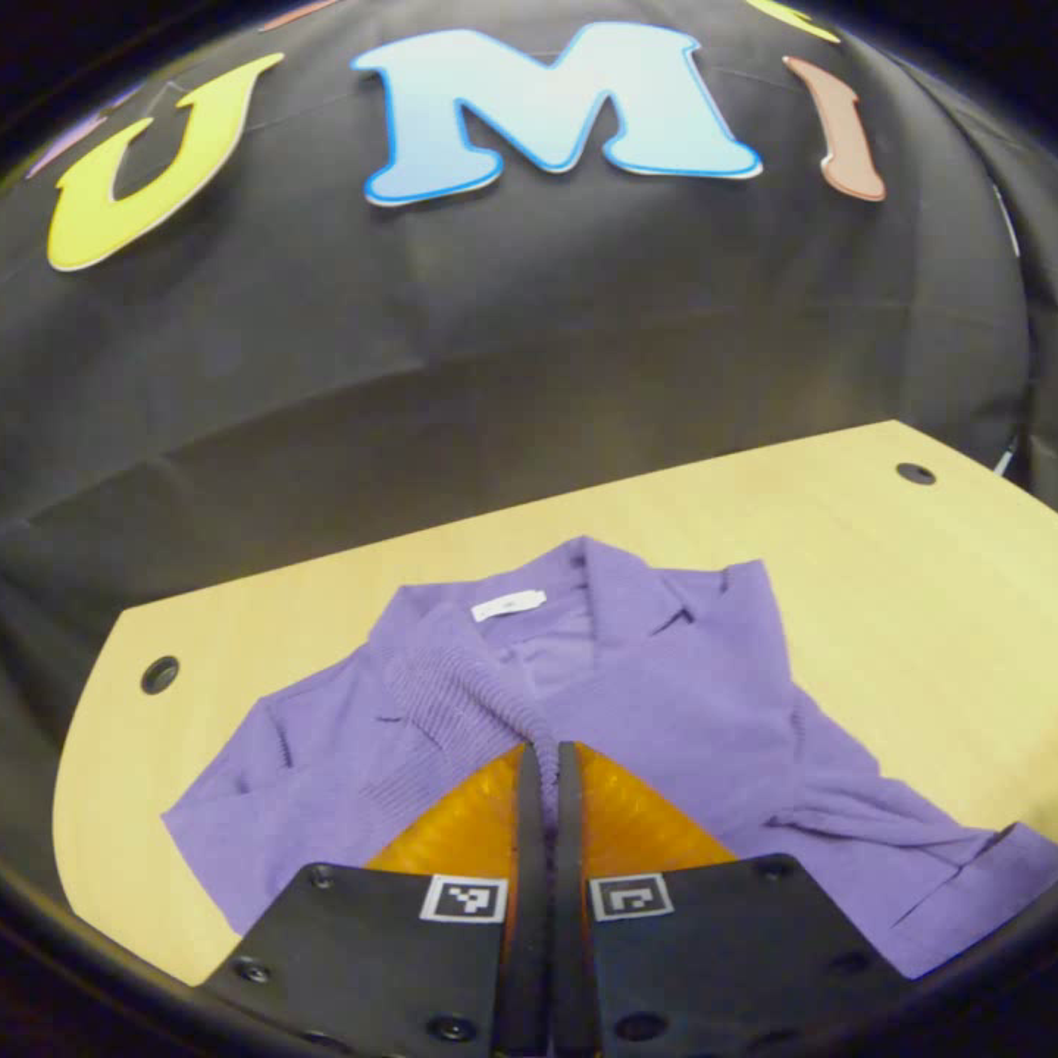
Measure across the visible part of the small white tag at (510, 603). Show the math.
Actual size ≈ 5.9 cm
Endpoints: (471, 614), (545, 595)
Size in pixels = √((545 − 471)² + (614 − 595)²) = 76 px
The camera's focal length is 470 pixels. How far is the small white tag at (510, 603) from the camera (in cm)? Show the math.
Depth = focal length × actual size ÷ size in pixels = 470 × 5.9 ÷ 76 = 36.5 cm
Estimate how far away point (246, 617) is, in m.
0.401
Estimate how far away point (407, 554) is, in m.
0.461
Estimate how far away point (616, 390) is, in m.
0.465
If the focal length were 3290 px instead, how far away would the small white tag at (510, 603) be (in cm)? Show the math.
Depth = focal length × actual size ÷ size in pixels = 3290 × 5.9 ÷ 76 = 255.4 cm
